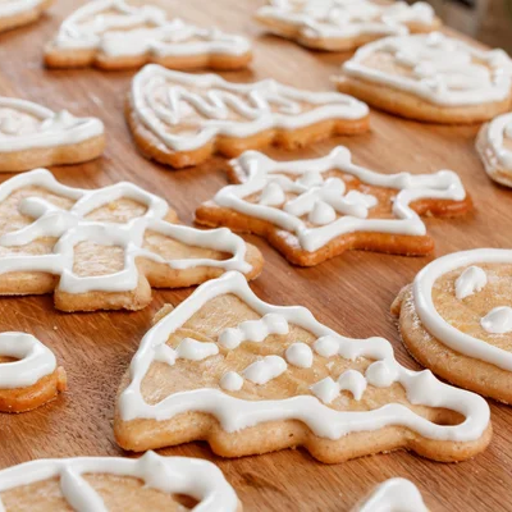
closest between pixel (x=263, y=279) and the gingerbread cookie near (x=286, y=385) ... The gingerbread cookie near (x=286, y=385).
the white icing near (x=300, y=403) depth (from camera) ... 33 centimeters.
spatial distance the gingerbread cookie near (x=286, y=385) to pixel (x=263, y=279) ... 6 centimeters.
